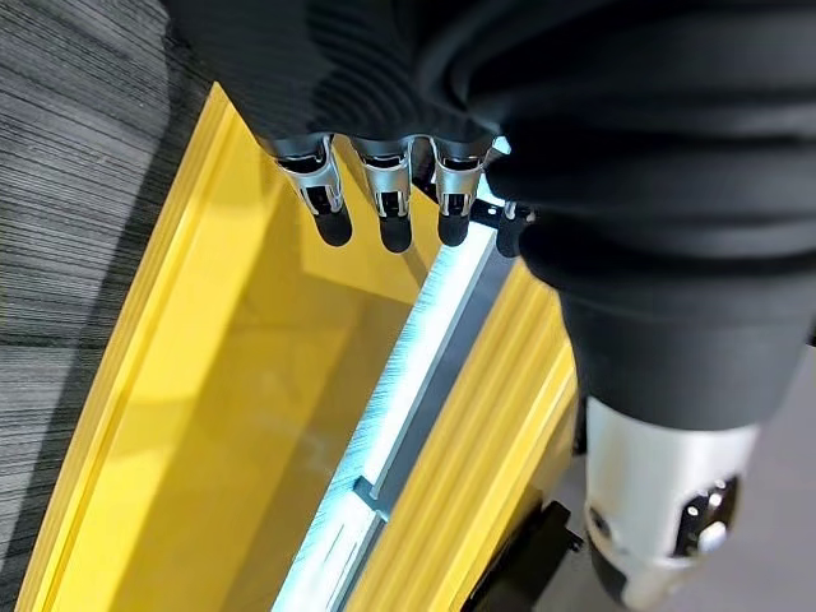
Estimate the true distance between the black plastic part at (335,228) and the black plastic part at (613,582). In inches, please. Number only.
6.3

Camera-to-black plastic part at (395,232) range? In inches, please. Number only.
7.7

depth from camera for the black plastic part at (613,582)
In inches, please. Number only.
2.8

